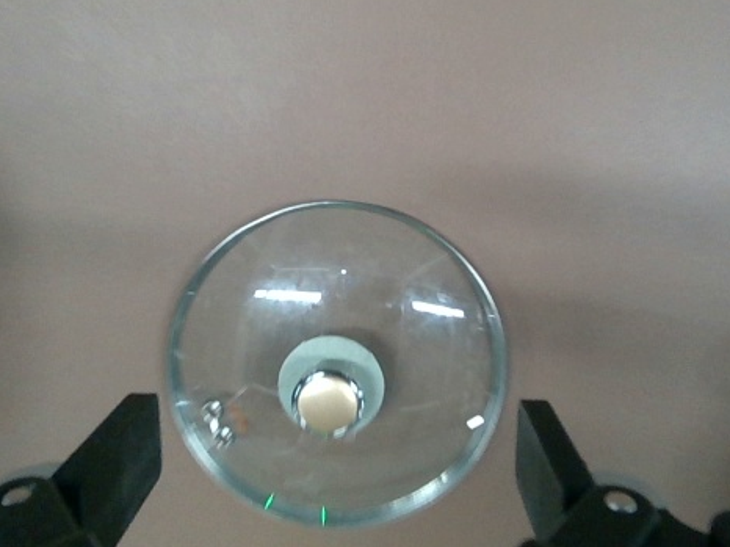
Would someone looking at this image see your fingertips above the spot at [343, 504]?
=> yes
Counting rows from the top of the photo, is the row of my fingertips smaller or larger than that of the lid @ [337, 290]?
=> larger
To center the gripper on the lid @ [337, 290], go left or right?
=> left
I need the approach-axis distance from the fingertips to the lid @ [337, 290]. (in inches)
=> 9.8
